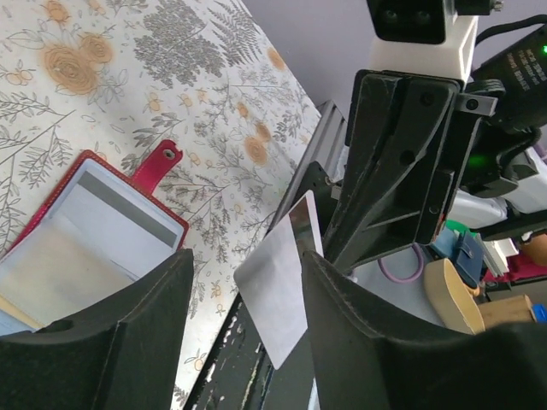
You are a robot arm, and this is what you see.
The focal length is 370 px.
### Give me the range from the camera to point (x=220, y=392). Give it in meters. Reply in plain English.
Seen from the camera, point (x=220, y=392) lies at a depth of 0.287 m.

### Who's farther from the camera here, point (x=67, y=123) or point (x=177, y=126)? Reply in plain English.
Of point (x=67, y=123) and point (x=177, y=126), the more distant from the viewpoint is point (x=177, y=126).

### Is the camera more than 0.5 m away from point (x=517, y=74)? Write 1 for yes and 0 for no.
0

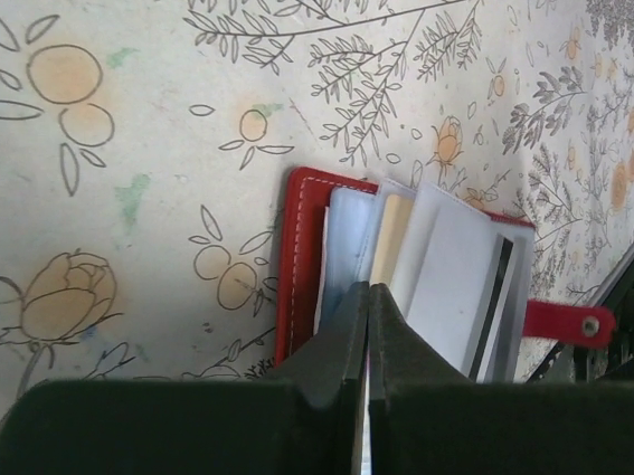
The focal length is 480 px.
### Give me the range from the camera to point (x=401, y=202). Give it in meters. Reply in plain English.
Seen from the camera, point (x=401, y=202) lies at a depth of 0.158 m.

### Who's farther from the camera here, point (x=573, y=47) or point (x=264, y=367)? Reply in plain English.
Of point (x=573, y=47) and point (x=264, y=367), the more distant from the viewpoint is point (x=573, y=47).

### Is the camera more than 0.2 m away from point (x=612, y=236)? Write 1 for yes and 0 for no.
1

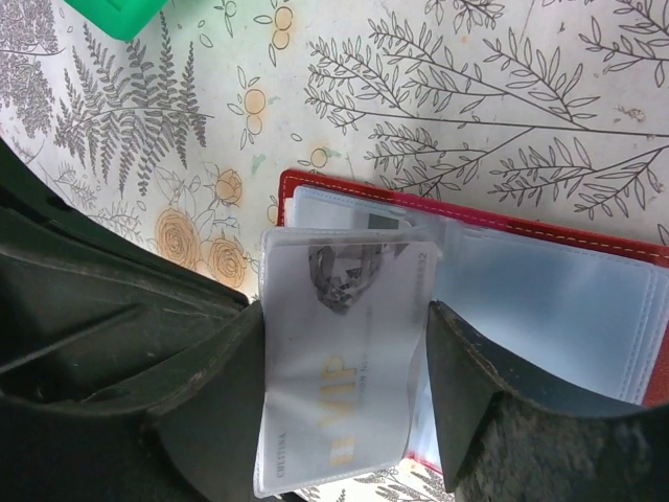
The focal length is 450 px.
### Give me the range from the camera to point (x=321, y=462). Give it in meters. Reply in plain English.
Seen from the camera, point (x=321, y=462) lies at a depth of 0.152 m.

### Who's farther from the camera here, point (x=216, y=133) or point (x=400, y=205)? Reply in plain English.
Of point (x=216, y=133) and point (x=400, y=205), the more distant from the viewpoint is point (x=216, y=133).

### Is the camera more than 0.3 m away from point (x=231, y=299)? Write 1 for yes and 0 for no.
0

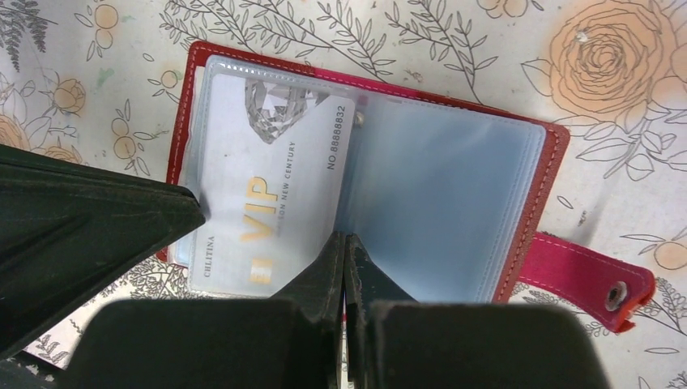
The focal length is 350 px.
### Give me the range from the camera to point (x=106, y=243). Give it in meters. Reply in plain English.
Seen from the camera, point (x=106, y=243) lies at a depth of 0.117 m.

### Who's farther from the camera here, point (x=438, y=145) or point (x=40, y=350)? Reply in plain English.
Of point (x=438, y=145) and point (x=40, y=350), the more distant from the viewpoint is point (x=40, y=350).

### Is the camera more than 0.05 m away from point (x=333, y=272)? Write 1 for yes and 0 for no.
1

